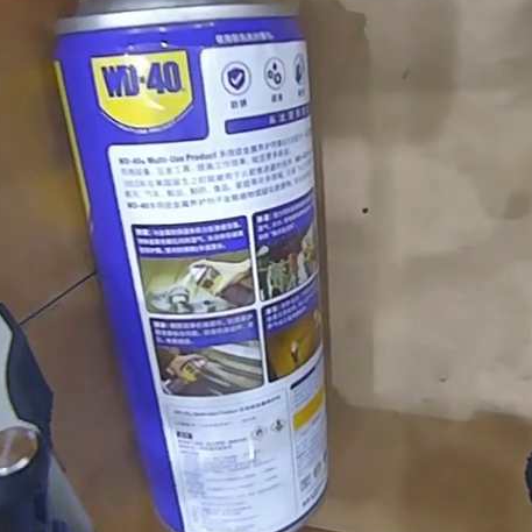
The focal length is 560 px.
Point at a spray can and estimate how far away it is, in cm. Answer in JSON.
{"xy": [210, 207], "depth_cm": 13.0}
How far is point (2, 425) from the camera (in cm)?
8.7
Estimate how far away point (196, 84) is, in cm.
12.0
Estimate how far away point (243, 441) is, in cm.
15.7
